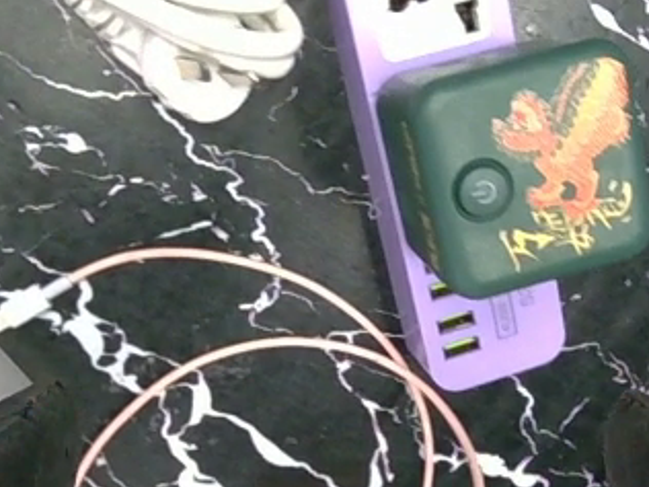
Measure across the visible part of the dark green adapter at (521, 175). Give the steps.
Real size ~ 5.7 cm
Edge pixels: (494, 54), (545, 281)
Size in the image = sqrt((545 - 494)**2 + (281 - 54)**2) = 233 px
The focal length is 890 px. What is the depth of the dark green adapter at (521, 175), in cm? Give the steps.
Depth = focal length * real size / size in the image = 890 * 5.7 / 233 = 21.8 cm
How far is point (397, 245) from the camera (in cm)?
28.8
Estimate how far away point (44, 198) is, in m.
0.284
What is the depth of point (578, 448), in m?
0.353
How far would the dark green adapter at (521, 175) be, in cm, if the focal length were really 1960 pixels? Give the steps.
Depth = focal length * real size / size in the image = 1960 * 5.7 / 233 = 47.9 cm
